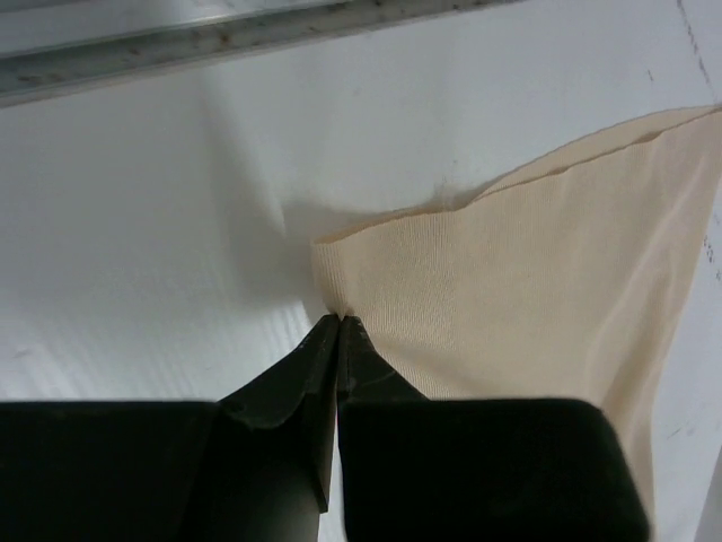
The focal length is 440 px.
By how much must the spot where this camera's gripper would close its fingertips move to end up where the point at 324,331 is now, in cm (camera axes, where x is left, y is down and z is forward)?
(0.5, -0.1, -2.7)

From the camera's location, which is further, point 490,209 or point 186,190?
point 490,209

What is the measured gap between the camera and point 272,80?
13.2 cm

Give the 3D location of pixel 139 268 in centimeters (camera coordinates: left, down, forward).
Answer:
(7.0, -0.3, 13.6)

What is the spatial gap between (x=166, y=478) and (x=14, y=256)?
127 millimetres

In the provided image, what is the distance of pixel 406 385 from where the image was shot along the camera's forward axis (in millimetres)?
86

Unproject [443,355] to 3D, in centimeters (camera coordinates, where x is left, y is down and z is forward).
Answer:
(-3.5, 3.4, 19.3)

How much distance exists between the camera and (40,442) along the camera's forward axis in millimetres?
31

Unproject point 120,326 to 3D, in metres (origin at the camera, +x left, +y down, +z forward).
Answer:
(0.078, 0.016, 0.140)

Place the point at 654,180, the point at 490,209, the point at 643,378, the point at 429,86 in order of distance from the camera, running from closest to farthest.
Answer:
the point at 429,86, the point at 490,209, the point at 654,180, the point at 643,378

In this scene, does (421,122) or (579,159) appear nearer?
(421,122)

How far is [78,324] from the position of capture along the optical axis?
0.135 meters

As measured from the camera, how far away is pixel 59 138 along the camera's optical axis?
117 millimetres

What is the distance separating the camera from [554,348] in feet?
0.735

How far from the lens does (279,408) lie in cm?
7.3

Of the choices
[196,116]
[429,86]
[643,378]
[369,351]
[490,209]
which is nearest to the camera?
[369,351]

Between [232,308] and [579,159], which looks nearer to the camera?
[232,308]

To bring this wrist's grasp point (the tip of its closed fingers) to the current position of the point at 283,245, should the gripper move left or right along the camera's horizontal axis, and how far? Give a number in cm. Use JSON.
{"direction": "left", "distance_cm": 2.2}

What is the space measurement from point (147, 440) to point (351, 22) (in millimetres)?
146

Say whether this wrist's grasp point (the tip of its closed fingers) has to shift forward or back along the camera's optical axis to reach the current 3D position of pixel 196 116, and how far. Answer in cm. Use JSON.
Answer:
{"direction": "back", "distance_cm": 2.2}

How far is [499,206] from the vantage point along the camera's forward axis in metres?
0.179

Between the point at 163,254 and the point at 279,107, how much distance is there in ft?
0.191

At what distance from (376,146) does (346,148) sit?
0.011 m

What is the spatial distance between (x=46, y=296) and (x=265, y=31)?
104 mm

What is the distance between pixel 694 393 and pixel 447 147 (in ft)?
0.926

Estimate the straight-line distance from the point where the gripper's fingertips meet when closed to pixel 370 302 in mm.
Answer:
21

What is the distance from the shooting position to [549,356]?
0.225 meters
